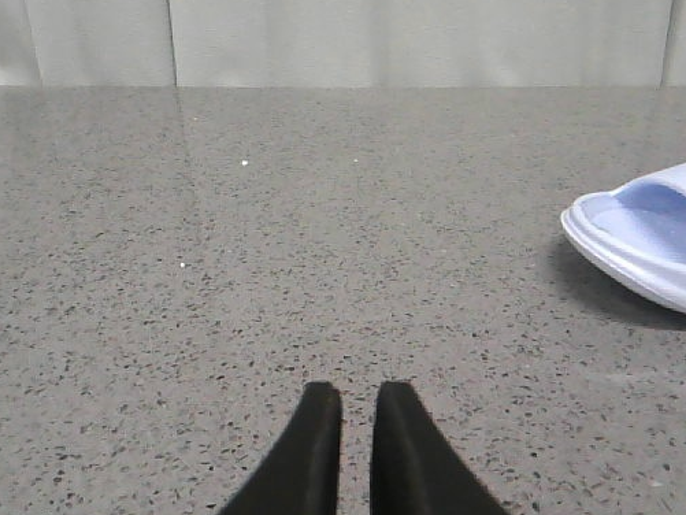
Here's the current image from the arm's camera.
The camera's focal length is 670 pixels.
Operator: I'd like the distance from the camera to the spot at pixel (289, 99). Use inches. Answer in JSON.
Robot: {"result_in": 22.5}
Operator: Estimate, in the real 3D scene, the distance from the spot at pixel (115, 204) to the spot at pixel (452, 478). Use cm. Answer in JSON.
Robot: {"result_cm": 33.6}
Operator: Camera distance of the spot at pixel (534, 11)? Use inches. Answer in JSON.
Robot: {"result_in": 22.8}
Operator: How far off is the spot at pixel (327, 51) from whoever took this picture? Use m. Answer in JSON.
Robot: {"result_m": 0.595}
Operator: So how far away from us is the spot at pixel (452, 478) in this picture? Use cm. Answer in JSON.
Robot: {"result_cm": 8.3}
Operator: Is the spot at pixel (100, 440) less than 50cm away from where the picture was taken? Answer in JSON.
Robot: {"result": true}
